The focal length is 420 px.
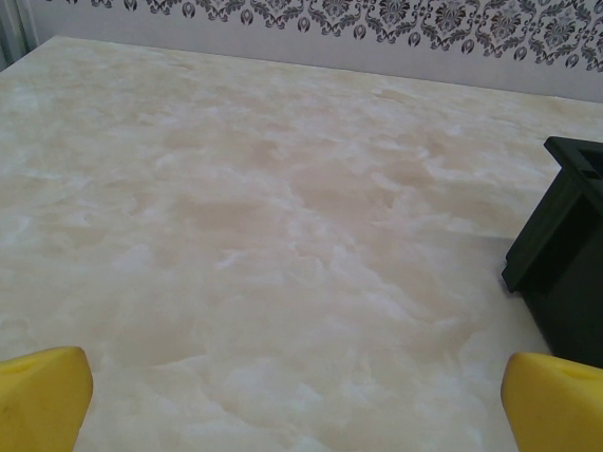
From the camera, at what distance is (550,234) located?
0.660ft

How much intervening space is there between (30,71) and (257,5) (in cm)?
22.5

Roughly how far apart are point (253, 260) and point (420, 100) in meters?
0.288

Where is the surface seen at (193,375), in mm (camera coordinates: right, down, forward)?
(-45, 62, 173)

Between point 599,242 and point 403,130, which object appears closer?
point 599,242

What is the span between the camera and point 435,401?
0.586ft

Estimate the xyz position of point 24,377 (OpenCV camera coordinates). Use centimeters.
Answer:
(-5.0, 2.8, 7.4)

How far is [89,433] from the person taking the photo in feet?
0.494

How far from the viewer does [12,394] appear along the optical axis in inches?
2.73

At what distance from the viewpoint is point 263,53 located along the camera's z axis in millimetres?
450

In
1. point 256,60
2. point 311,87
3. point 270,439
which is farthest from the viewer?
point 256,60

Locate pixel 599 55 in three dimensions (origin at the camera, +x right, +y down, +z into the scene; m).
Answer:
(0.326, -0.187, 0.454)

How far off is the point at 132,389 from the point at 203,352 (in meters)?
0.031

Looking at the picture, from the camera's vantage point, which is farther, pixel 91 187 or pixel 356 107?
pixel 356 107

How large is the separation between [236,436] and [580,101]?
1.731 feet

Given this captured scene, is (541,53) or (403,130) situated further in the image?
(541,53)

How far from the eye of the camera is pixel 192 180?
0.275m

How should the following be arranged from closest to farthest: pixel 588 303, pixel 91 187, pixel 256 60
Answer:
pixel 588 303 < pixel 91 187 < pixel 256 60

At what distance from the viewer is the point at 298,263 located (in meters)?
0.230

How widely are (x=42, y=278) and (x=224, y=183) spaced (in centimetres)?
12.1

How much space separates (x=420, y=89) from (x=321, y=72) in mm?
109

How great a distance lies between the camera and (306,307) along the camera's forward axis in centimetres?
20.8

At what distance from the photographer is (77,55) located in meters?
0.405
